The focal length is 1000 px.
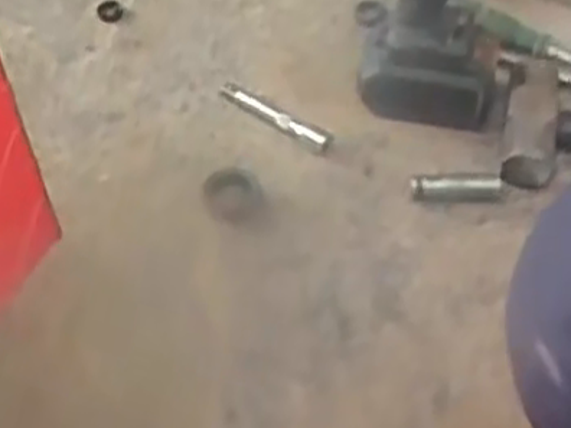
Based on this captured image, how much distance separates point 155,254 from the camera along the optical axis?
34.46 inches

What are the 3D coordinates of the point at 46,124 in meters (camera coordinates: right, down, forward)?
(-0.223, -0.083, 0.927)

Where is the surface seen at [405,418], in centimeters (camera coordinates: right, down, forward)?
(9.3, 15.8, 78.5)

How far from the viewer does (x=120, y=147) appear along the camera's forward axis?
954 mm

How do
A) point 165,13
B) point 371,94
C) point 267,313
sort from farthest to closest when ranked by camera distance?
point 165,13 → point 371,94 → point 267,313

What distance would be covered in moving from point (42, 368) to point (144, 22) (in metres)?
0.430

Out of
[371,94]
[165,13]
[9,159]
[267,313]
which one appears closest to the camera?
[9,159]

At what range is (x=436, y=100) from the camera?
3.033 feet

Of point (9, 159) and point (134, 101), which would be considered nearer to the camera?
point (9, 159)

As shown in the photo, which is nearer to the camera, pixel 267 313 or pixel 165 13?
pixel 267 313

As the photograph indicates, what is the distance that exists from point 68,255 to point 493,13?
1.602ft

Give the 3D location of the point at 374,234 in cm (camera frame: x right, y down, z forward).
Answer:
(7.8, 1.8, 88.5)

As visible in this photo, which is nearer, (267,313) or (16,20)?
(267,313)

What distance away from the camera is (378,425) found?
0.783 meters

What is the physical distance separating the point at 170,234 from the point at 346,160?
0.176 m

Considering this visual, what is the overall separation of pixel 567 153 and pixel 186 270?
0.362 meters

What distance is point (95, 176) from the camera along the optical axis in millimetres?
913

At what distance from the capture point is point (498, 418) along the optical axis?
0.780 m

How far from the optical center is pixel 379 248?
0.880 metres

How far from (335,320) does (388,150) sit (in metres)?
0.187

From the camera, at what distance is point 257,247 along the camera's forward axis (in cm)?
87.5

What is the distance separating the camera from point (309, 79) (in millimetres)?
1003

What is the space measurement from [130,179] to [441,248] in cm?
28.8
